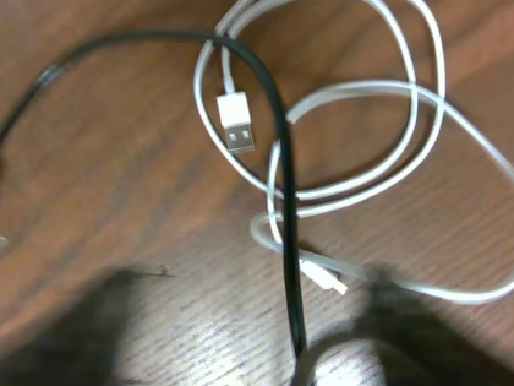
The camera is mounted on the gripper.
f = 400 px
(1) How far does the TCP still need to travel forward to reach the level of the USB plug near (234, 105)? Give it in cm. Return JSON.
Solution: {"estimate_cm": 11.0}
(2) vertical gripper-frame offset to the USB plug near (234, 105)? Give it in cm. Return JSON. Positive means down.
Solution: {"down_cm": -1.8}
(3) lateral offset of the USB plug near (234, 105) from the gripper fingers? Give it in cm. Return JSON. Use signs: + is right.
Solution: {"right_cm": -0.3}
